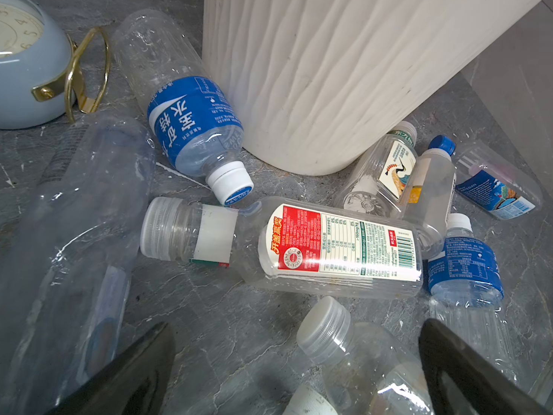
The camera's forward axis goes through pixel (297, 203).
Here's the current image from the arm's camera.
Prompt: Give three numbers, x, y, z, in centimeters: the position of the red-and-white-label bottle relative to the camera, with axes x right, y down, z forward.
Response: (2.1, 3.4, 17.7)

